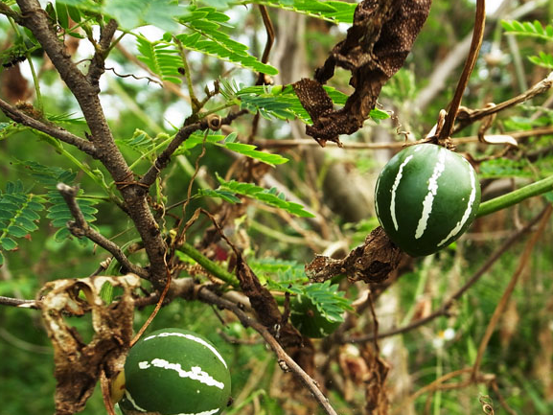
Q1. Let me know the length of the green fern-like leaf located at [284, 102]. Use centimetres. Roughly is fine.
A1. 8cm.

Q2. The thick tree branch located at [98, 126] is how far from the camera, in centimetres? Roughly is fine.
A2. 39cm.

